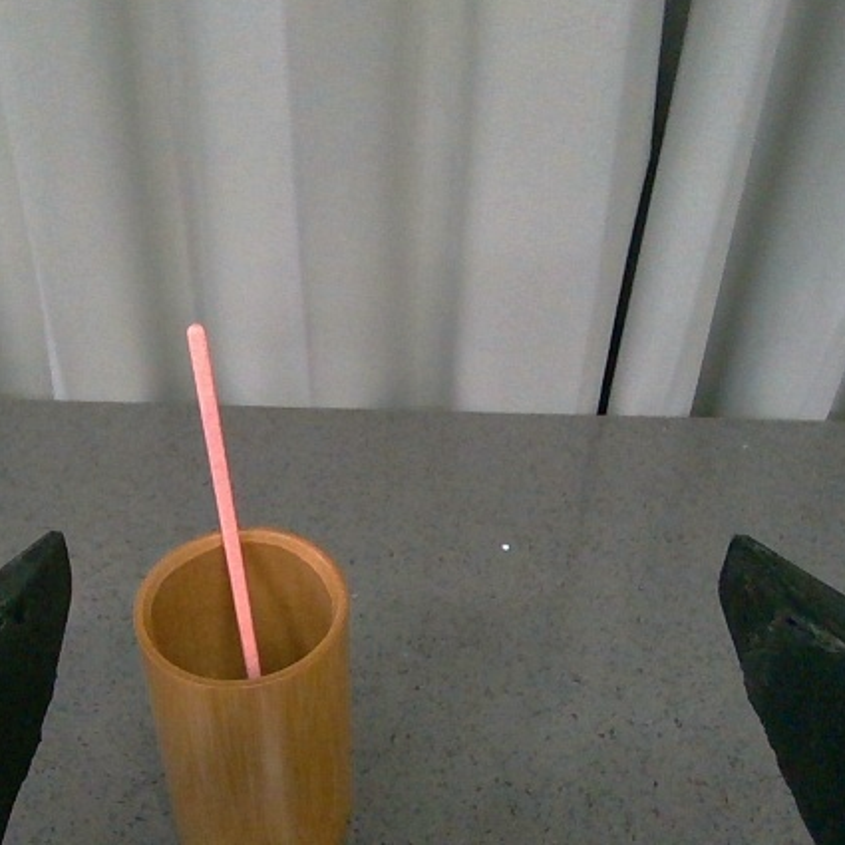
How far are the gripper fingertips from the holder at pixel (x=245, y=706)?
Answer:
7.5 in
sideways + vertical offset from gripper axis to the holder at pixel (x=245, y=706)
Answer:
left 1.3 in, then down 6.3 in
